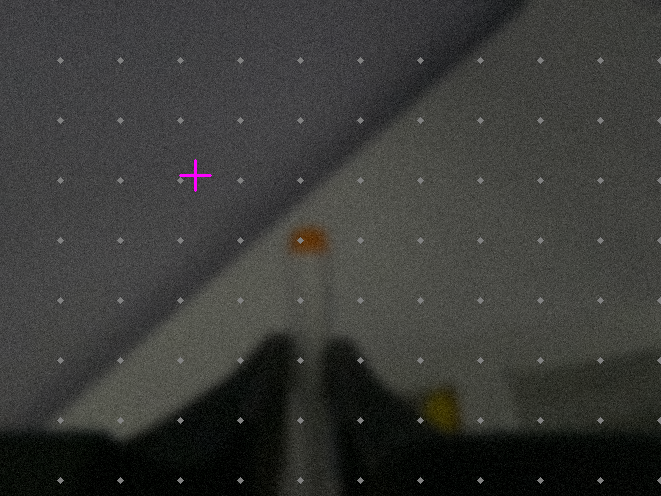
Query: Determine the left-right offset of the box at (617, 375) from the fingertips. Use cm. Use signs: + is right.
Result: +10
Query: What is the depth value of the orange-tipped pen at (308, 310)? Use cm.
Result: 14
